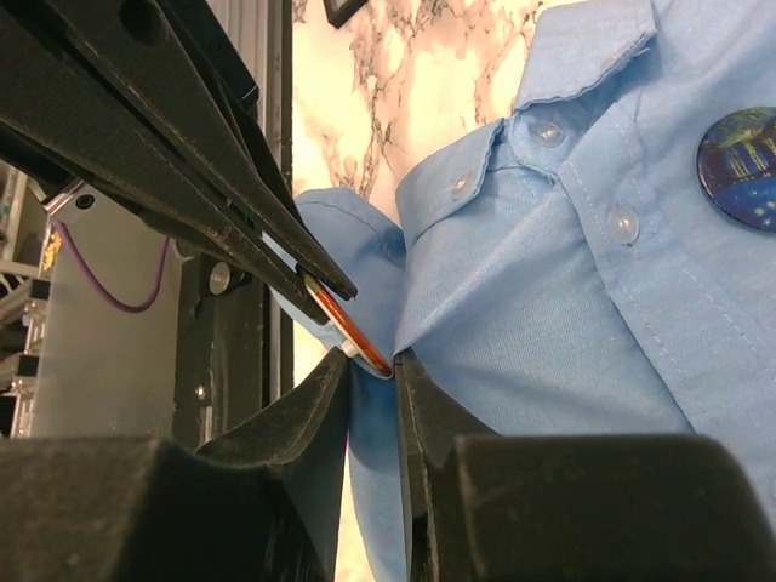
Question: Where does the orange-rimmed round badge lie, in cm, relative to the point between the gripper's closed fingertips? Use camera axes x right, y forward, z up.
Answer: (-0.4, -1.5, 0.5)

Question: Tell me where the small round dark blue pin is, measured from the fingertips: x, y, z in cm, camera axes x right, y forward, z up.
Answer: (12.8, 1.7, 7.0)

